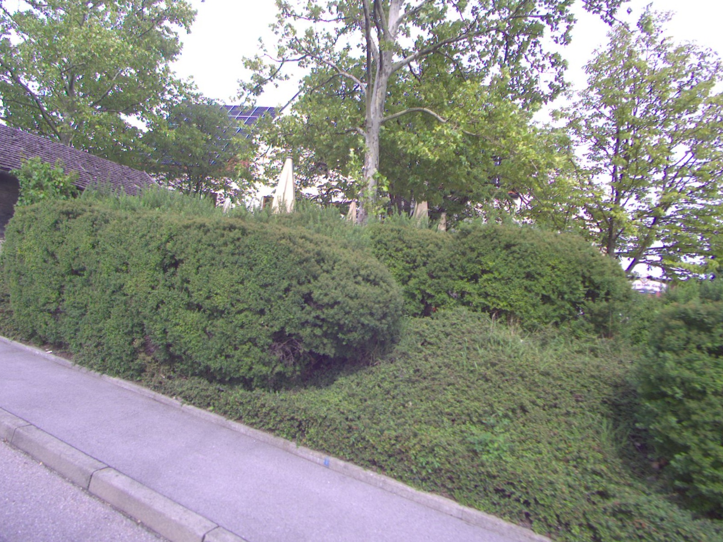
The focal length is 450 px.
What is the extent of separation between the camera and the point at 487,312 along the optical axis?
507 centimetres

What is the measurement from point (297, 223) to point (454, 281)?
184 cm

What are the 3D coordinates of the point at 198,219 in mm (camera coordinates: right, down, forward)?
(-1597, -484, 4326)

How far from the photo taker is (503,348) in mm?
3945

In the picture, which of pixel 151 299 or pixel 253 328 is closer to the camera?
pixel 253 328

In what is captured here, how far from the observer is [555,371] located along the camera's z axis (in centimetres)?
359

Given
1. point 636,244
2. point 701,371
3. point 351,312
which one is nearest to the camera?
point 701,371

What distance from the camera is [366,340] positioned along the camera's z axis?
12.6 ft

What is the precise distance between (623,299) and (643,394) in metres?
1.58

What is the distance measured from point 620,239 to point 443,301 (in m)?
11.4

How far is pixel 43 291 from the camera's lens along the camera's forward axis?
509 centimetres

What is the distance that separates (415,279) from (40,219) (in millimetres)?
4566

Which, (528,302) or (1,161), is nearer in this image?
(528,302)

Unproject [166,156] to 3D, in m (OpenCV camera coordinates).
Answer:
(-9.33, -5.30, 21.15)

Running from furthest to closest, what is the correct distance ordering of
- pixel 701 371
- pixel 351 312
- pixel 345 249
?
pixel 345 249 → pixel 351 312 → pixel 701 371

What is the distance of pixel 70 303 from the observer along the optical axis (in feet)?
16.0

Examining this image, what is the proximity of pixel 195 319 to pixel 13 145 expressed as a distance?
28.3ft

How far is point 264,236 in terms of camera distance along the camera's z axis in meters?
3.63

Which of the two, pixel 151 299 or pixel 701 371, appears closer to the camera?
pixel 701 371

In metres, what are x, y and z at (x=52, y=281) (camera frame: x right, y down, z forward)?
(-3.58, 0.11, 5.01)

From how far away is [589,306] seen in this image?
15.6 feet

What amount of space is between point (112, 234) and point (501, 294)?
414 centimetres

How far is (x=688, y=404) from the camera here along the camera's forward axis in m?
2.48
